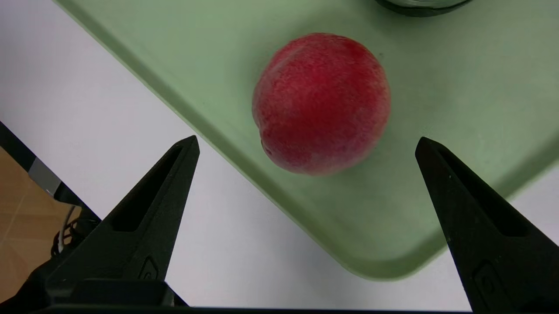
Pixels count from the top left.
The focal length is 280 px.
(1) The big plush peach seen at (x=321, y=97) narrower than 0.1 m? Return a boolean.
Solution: true
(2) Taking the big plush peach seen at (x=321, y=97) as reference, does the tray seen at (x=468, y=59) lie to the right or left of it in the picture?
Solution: right
